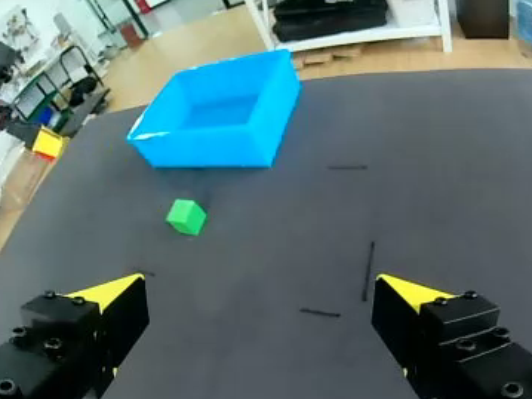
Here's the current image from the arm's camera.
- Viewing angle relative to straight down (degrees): 43°
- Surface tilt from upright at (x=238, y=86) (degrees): 5°
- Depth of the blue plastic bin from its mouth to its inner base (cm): 7 centimetres
